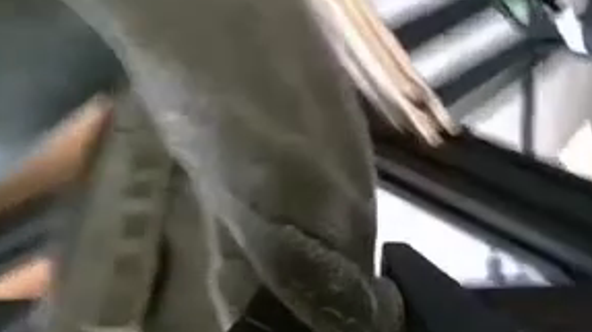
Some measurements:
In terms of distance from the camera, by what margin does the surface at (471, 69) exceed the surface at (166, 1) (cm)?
Roughly 35.0 cm.
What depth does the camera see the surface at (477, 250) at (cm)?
Roughly 25.3 cm.
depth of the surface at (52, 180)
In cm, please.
Roughly 26.7 cm.
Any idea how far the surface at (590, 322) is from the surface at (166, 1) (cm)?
Roughly 15.7 cm.
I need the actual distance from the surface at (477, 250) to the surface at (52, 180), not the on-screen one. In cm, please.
Roughly 16.8 cm.
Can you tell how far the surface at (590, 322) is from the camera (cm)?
Roughly 19.2 cm.
